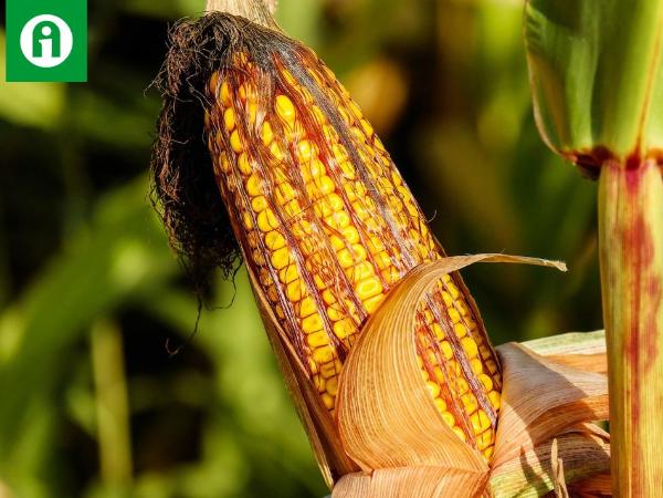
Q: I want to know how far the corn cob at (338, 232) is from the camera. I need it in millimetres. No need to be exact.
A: 581 mm.
